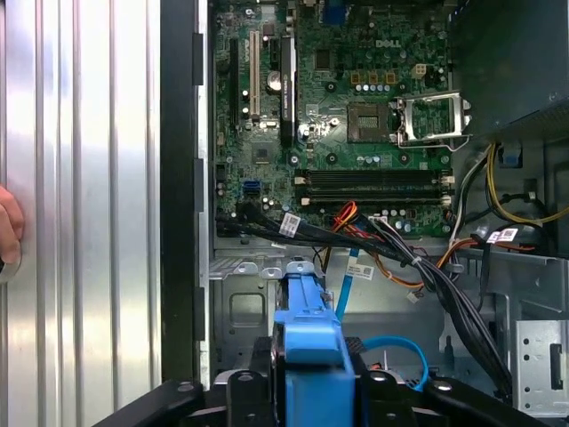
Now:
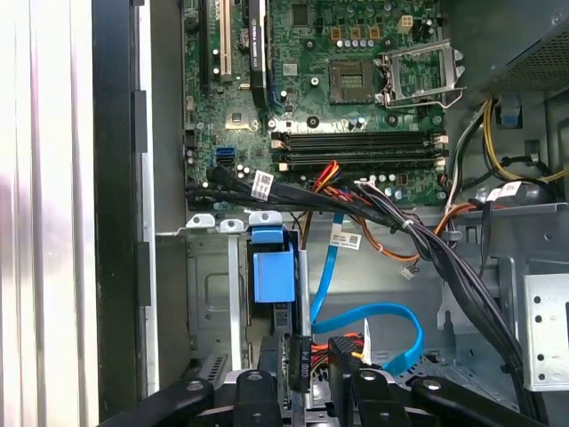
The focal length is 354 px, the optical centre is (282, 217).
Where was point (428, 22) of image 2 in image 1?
[440, 70]
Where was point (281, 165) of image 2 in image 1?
[303, 199]
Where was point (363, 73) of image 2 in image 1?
[379, 115]
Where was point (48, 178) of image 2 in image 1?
[88, 202]
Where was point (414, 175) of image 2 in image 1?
[422, 209]
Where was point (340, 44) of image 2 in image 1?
[358, 87]
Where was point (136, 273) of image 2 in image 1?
[194, 314]
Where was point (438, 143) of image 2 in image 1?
[445, 182]
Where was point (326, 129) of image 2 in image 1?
[344, 166]
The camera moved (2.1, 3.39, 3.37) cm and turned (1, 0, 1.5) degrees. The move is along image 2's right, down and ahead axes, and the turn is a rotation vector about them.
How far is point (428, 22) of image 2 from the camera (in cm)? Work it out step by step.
In image 1: (440, 70)
Lens distortion: small
Corrected for the turn = (440, 70) rotated by (-1, 0, -1.5) degrees = (435, 73)
Parallax in y = 73 - 22 = 51 px
Pixels from centre = 73 - 217 = -144 px
Depth = (focal length * move down - pixels from centre * move ahead) / parallax = (354 * 3.39 - (-144) * 3.37) / 51 = (1200.06 - (-485.28)) / 51 = 1685.34 / 51 = 33.0 cm
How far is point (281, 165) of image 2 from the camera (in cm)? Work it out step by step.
In image 1: (303, 199)
Lens distortion: small
Corrected for the turn = (303, 199) rotated by (-1, 0, -1.5) degrees = (303, 205)
Parallax in y = 205 - 165 = 40 px
Pixels from centre = 205 - 217 = -12 px
Depth = (focal length * move down - pixels from centre * move ahead) / parallax = (354 * 3.39 - (-12) * 3.37) / 40 = (1200.06 - (-40.44)) / 40 = 1240.5 / 40 = 31.0 cm
